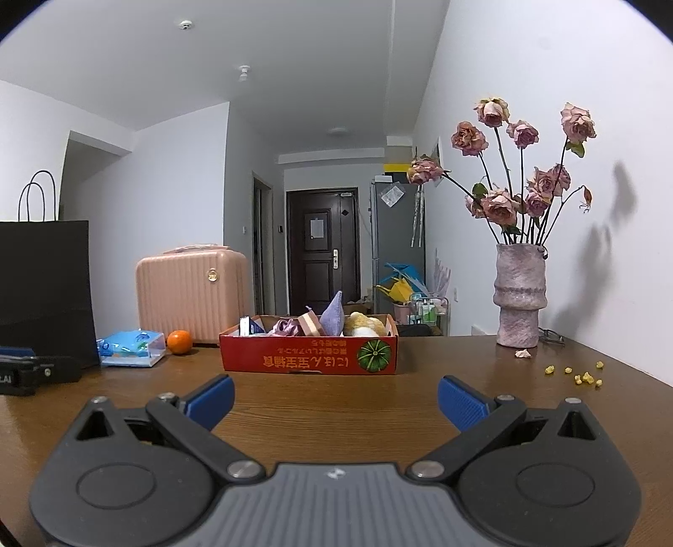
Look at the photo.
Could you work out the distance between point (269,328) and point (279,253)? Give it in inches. 164.9 inches
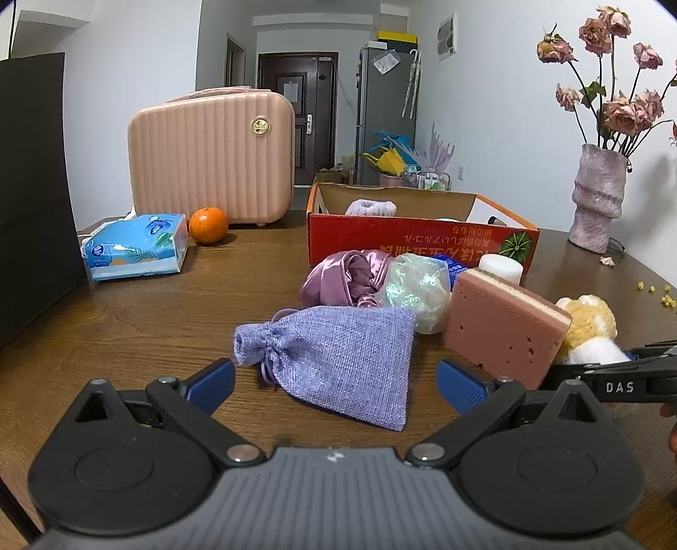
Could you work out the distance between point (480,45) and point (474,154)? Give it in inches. 27.3 inches
